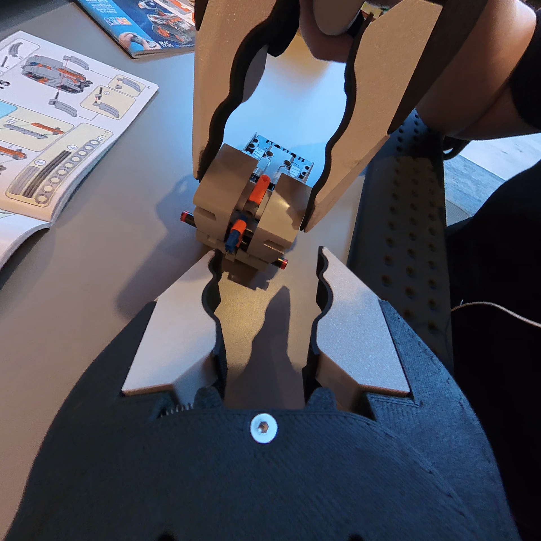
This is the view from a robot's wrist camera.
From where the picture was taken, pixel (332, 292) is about 0.095 m away.
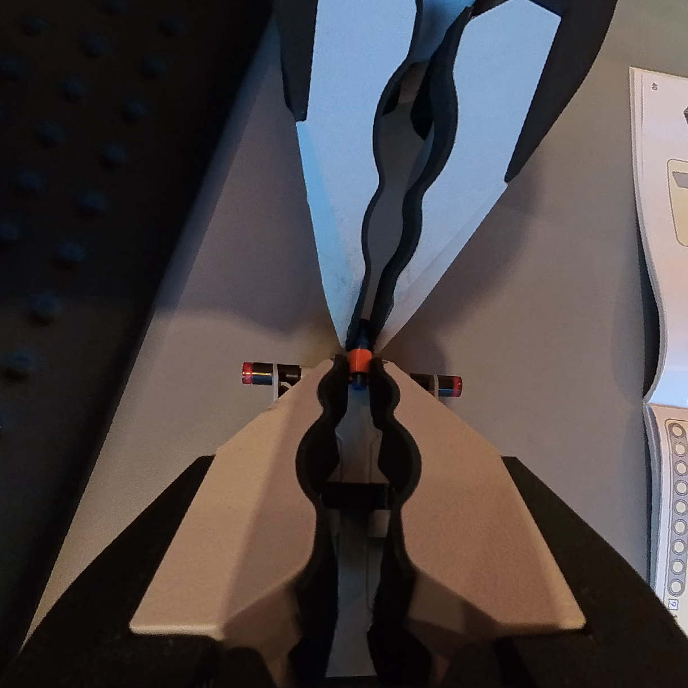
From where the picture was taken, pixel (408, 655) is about 0.157 m away.
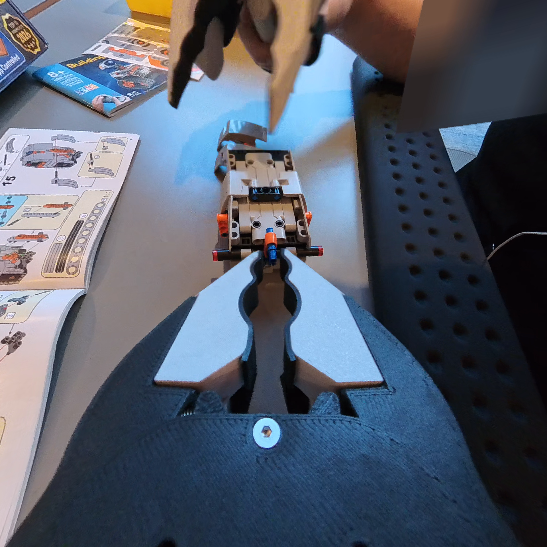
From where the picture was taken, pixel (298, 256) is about 0.162 m away.
